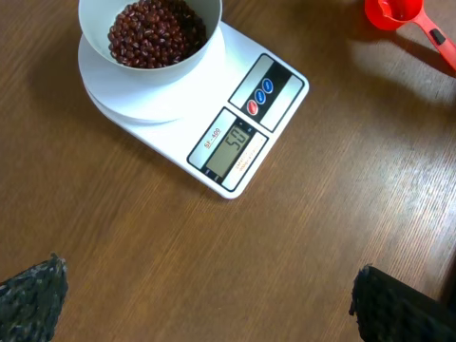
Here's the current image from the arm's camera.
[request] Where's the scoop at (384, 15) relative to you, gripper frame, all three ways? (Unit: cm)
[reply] 18.4 centimeters to the right, then 7.9 centimeters up, then 30.3 centimeters forward
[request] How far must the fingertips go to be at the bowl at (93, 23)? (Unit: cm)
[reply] 25.9 centimeters
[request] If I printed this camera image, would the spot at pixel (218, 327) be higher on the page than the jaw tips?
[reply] no
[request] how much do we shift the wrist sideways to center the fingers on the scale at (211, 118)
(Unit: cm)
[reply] 0.4 centimeters to the left
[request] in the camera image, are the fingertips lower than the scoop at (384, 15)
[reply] yes
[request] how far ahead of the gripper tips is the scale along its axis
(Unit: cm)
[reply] 22.6 centimeters
